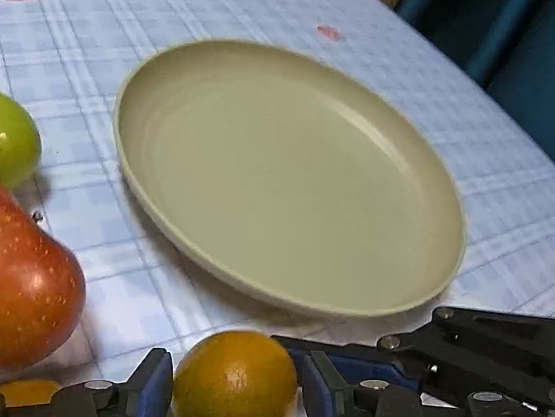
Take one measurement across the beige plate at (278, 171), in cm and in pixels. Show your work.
Physical size ≈ 18.8 cm
Opposite edges: (126, 81), (450, 279)
Apparent size = √((450 - 126)² + (279 - 81)²) = 380 px
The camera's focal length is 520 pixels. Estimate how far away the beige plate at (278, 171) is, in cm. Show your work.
Depth = focal length · physical size / apparent size = 520 · 18.8 / 380 = 25.7 cm
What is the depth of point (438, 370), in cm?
15.7
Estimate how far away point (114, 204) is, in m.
0.23
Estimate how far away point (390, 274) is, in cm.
25.1
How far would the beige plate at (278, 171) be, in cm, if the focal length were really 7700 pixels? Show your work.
Depth = focal length · physical size / apparent size = 7700 · 18.8 / 380 = 380.9 cm
